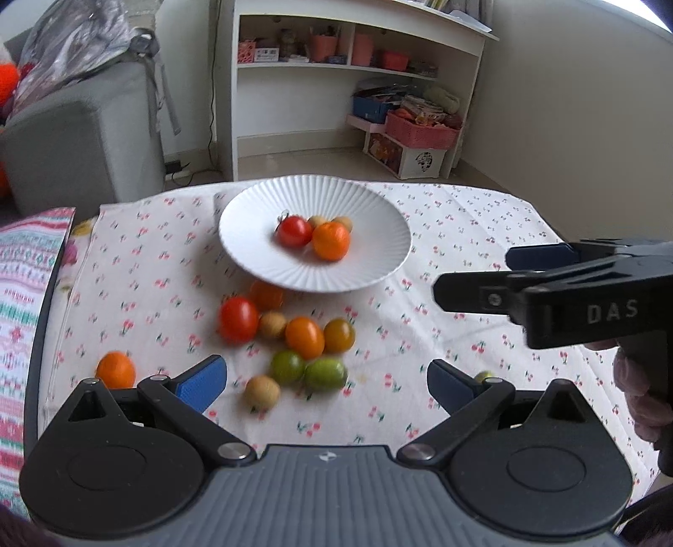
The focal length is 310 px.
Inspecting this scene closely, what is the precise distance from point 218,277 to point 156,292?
0.233 feet

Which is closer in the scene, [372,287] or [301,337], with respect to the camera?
[301,337]

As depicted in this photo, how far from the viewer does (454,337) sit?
1.002ft

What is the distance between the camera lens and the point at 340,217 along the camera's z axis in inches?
14.49

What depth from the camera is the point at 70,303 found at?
271 mm

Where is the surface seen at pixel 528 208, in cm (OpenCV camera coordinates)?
(41.4, -16.4, 53.5)

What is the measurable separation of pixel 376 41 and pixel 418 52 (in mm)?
235

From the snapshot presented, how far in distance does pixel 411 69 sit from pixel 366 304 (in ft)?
4.352

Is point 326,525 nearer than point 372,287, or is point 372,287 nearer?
point 326,525

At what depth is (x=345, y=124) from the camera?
1.407m

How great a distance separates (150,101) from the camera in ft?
2.053

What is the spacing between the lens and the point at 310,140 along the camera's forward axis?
4.550 ft

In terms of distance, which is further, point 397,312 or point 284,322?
point 397,312

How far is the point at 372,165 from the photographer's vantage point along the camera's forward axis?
4.470ft

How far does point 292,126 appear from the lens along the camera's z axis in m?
1.315

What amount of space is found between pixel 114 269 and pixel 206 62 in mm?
1028

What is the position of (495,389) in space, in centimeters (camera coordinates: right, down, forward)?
(5.3, 3.1, 8.5)
